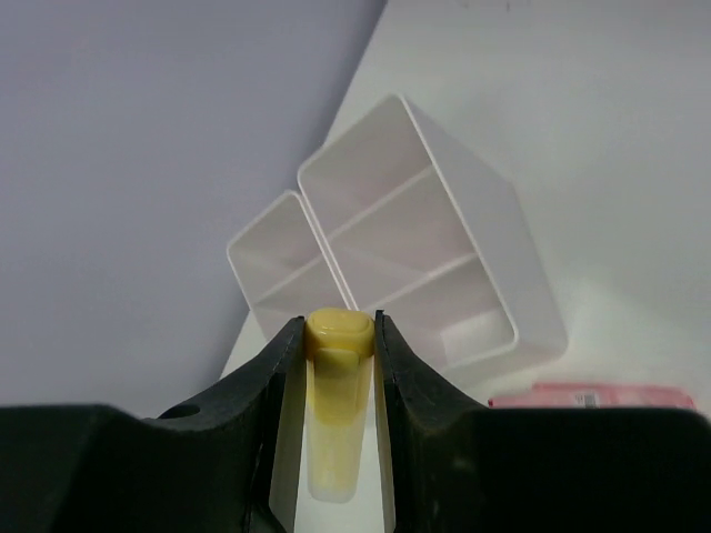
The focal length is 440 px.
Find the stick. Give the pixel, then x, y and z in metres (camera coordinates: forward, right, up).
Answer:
[337, 413], at (0.158, -0.007, -0.052)

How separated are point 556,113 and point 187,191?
37.7 cm

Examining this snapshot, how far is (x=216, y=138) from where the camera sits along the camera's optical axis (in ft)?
1.576

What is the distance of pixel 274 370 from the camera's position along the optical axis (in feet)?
0.318

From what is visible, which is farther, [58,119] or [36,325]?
[36,325]

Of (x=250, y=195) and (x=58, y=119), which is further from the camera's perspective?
(x=250, y=195)

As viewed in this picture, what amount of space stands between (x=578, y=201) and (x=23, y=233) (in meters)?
0.489

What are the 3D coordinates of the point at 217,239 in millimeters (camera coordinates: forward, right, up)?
(533, -171, 37)

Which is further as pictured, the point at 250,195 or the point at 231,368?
the point at 231,368

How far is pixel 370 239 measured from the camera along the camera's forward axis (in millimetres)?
303

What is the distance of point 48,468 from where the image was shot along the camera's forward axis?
1.24 inches

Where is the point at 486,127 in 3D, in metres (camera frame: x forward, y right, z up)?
(0.361, 0.106, 0.118)

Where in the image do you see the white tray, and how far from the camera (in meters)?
(490, 201), 0.271 meters

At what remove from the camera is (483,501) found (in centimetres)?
3.3

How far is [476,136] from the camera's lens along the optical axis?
1.202 feet

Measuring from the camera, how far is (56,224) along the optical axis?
43.2 cm

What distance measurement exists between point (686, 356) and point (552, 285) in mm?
83

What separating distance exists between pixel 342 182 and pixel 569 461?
0.952 feet

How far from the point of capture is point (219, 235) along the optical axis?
53.2cm
